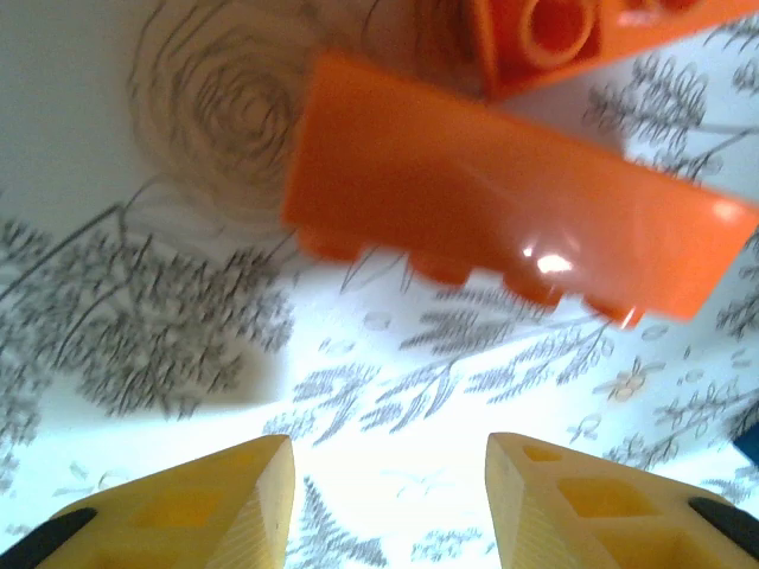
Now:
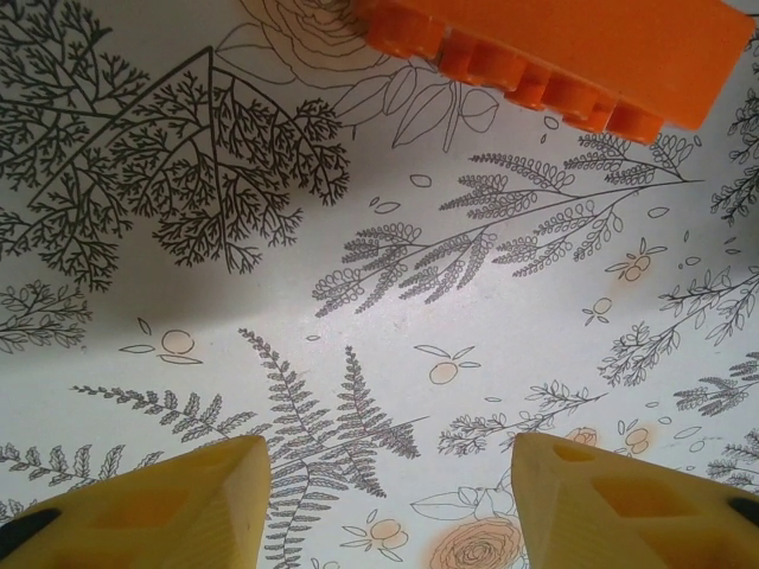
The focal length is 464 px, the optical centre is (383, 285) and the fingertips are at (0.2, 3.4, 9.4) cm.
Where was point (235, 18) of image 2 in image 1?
[144, 174]
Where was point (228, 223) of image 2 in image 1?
[159, 375]
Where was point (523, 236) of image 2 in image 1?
[497, 366]
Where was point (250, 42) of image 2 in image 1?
[166, 196]
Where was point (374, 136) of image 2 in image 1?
[318, 284]
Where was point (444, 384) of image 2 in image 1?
[412, 502]
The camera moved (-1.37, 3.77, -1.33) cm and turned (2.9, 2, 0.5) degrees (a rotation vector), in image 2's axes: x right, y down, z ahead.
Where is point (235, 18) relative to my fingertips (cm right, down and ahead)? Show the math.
In image 1: (144, 174)
Lens distortion: small
With the camera's turn undone = (144, 174) rotated by (-2.9, -2, -0.5) degrees = (125, 199)
Disparity in y = 199 - 18 = 181 px
Pixels from centre = 199 - 285 = -86 px
Depth = (focal length × move down - pixels from centre × move ahead) / disparity = (464 × 3.77 - (-86) × (-1.33)) / 181 = (1749.28 - 114.38) / 181 = 1634.9 / 181 = 9.0 cm
Right of the camera = (x - centre x) × depth / focal length = (235 - 383) × 9.0 / 464 = -2.9 cm
Down from the camera = (y - centre y) × depth / focal length = (18 - 285) × 9.0 / 464 = -5.2 cm
From the fingertips = (right, down, depth) - fingertips = (-2.9, -5.2, 9.0) - (0.2, 3.4, 9.4) = (-3.1, -8.6, -0.4) cm
Is that point where the fingertips would close? no
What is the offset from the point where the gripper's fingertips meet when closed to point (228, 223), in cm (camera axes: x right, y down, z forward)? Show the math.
In image 1: (159, 375)
Lens distortion: small
With the camera's turn undone = (159, 375) rotated by (-2.9, -2, -0.5) degrees = (137, 404)
Disparity in y = 404 - 223 = 181 px
Pixels from centre = 404 - 285 = 119 px
Depth = (focal length × move down - pixels from centre × move ahead) / disparity = (464 × 3.77 - 119 × (-1.33)) / 181 = (1749.28 - (-158.27)) / 181 = 1907.55 / 181 = 10.5 cm
Right of the camera = (x - centre x) × depth / focal length = (228 - 383) × 10.5 / 464 = -3.5 cm
Down from the camera = (y - centre y) × depth / focal length = (223 - 285) × 10.5 / 464 = -1.4 cm
From the fingertips = (right, down, depth) - fingertips = (-3.5, -1.4, 10.5) - (0.2, 3.4, 9.4) = (-3.7, -4.8, 1.1) cm
Is that point where the fingertips would close? no
